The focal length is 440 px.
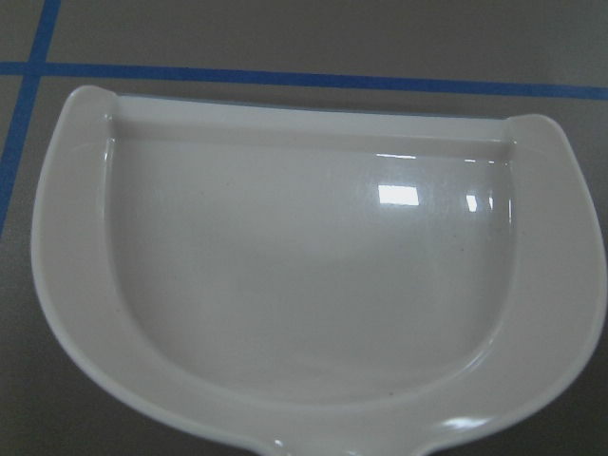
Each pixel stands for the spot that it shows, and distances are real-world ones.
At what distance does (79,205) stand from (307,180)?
4.67 inches

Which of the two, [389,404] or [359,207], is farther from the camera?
[359,207]

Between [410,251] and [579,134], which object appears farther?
[579,134]

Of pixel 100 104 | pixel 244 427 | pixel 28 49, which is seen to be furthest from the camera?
pixel 28 49

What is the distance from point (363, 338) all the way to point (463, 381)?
1.99 inches

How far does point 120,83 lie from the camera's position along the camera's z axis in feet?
0.866

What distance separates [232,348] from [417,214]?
12.2 centimetres

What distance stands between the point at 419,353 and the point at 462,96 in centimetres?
16.4

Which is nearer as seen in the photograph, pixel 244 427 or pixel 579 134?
pixel 244 427

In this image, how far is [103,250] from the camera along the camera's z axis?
224 millimetres

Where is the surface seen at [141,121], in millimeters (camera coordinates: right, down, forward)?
(-91, -61, 248)

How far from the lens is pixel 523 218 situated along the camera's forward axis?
0.815 ft

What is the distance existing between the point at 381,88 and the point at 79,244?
19.4 centimetres

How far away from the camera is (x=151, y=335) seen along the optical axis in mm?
213

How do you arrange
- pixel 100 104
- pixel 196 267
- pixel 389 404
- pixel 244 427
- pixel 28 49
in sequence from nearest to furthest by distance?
pixel 244 427
pixel 389 404
pixel 196 267
pixel 100 104
pixel 28 49

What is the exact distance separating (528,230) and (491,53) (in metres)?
0.128

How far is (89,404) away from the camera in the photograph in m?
0.200

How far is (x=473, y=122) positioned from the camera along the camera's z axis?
0.262m

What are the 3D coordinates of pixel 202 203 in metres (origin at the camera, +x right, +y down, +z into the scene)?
(-0.055, -0.014, 0.238)

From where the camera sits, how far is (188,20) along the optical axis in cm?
28.5

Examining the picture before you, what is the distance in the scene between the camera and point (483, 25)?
30.4 centimetres

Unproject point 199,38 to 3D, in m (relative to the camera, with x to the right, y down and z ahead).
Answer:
(-0.067, -0.122, 0.280)

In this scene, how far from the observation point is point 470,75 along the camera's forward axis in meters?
0.286
